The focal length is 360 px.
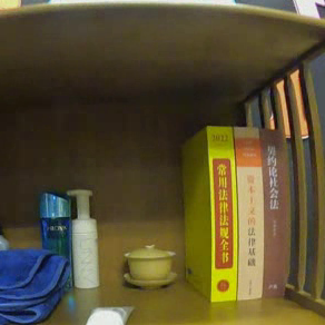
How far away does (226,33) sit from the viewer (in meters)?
0.43

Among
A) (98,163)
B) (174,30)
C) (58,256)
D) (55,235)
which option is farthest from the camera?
(98,163)

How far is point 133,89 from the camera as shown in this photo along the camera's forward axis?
0.63 m

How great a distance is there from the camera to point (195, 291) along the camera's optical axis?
0.55 meters

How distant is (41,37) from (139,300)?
43.4 cm

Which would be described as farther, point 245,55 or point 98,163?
point 98,163

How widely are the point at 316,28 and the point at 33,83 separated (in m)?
0.42

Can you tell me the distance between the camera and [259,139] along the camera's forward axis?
535 mm

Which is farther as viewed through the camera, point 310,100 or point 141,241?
point 141,241

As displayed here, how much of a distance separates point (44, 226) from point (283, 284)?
398mm

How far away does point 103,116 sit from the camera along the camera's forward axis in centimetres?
69.2

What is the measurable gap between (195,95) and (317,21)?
1.034 ft

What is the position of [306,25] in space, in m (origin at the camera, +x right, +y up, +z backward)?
(0.175, 0.200, -0.389)

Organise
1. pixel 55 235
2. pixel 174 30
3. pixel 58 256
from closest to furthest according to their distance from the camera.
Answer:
pixel 174 30, pixel 58 256, pixel 55 235

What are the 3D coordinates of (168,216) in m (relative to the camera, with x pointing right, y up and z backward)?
(0.012, -0.113, -0.667)

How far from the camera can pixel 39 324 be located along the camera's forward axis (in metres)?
0.37

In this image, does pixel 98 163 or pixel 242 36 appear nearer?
pixel 242 36

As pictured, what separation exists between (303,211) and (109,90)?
1.262ft

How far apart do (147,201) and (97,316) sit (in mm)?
365

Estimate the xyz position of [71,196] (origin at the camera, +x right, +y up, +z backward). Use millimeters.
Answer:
(-157, -65, -617)

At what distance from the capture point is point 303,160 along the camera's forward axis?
49.8 centimetres

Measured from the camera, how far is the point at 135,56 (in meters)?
0.49

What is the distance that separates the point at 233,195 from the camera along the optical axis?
51.1 cm
